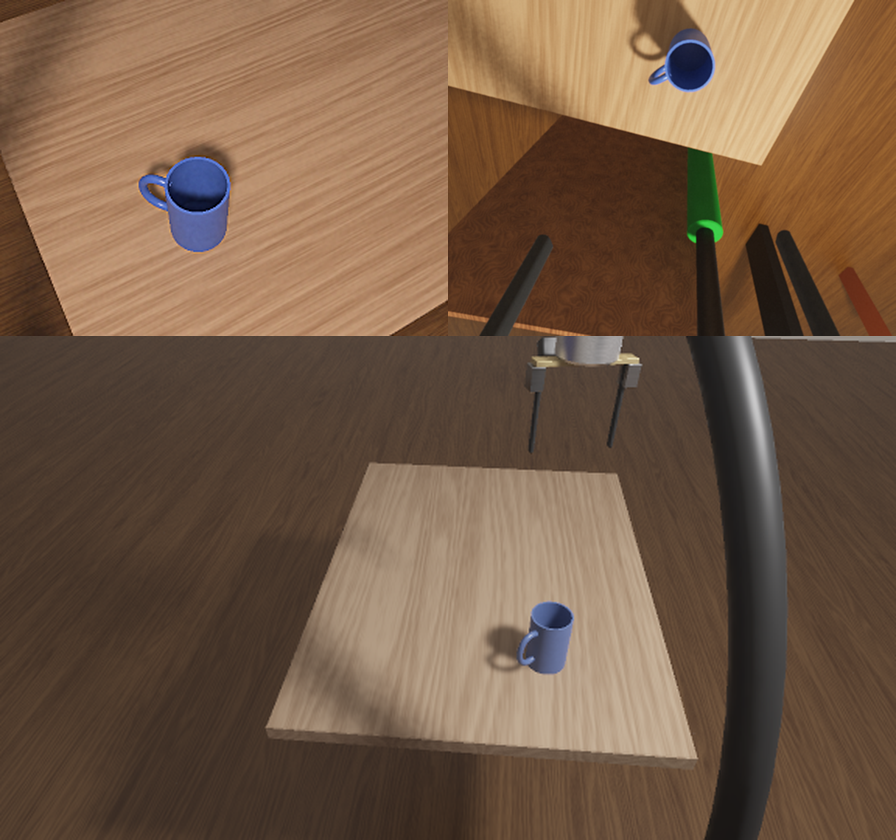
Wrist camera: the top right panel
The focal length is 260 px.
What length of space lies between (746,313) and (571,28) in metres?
2.612

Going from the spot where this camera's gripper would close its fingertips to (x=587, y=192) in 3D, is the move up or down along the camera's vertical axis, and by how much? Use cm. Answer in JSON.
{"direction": "down", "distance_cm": 4.8}

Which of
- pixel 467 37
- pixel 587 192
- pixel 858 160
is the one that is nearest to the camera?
pixel 467 37

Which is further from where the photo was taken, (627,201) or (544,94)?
(627,201)

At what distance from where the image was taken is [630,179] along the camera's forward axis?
3.132ft

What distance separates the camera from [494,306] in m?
0.532

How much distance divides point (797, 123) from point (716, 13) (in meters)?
1.056

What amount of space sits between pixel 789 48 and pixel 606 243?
614mm

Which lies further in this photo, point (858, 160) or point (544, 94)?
point (858, 160)

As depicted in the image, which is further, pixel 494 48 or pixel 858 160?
pixel 858 160

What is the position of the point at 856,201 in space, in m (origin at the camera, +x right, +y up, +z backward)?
(1.091, -0.197, -1.565)

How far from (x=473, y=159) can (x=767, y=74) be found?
1715 mm

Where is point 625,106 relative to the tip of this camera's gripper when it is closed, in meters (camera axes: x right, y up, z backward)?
(-0.083, 0.148, -0.379)

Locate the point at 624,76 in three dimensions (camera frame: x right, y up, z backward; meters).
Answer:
(-0.083, 0.161, -0.467)

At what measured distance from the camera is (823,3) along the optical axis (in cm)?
39.0

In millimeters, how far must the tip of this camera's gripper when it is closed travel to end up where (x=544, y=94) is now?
473

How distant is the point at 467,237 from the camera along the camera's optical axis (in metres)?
0.631

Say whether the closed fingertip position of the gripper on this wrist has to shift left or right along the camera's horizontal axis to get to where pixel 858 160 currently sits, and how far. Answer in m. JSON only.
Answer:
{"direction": "right", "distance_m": 0.995}

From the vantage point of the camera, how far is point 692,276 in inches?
27.72

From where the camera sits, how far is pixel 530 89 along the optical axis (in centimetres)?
49.0

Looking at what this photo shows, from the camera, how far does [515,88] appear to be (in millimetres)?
490

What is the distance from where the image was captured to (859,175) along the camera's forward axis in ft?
4.788

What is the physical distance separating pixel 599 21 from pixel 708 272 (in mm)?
493

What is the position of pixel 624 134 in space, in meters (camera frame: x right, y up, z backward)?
(-0.214, 0.154, -1.197)

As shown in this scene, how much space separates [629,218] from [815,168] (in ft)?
3.692

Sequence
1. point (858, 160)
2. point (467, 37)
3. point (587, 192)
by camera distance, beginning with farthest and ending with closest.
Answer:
point (858, 160) > point (587, 192) > point (467, 37)

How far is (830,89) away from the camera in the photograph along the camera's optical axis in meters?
1.201
